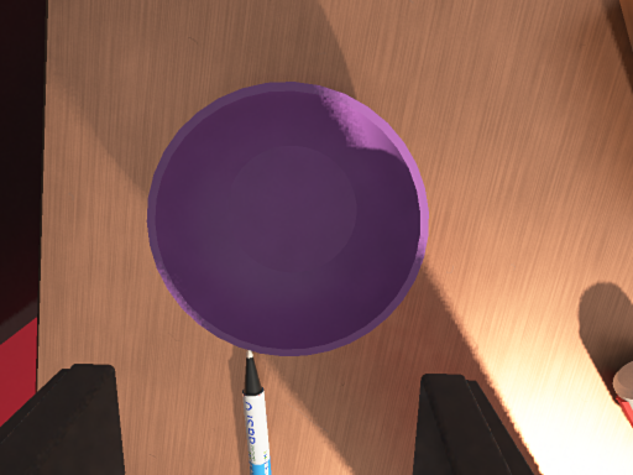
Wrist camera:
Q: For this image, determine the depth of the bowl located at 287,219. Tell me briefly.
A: Close to 0.216 m.
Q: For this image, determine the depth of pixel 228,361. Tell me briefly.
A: Close to 0.237 m.
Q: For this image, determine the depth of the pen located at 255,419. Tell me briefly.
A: Close to 0.233 m.
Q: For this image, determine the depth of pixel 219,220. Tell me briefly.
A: Close to 0.213 m.
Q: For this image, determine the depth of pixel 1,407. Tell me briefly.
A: Close to 1.228 m.
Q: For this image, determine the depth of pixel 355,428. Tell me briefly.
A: Close to 0.246 m.
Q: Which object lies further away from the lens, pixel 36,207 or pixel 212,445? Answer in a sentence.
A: Pixel 36,207 lies farther out.
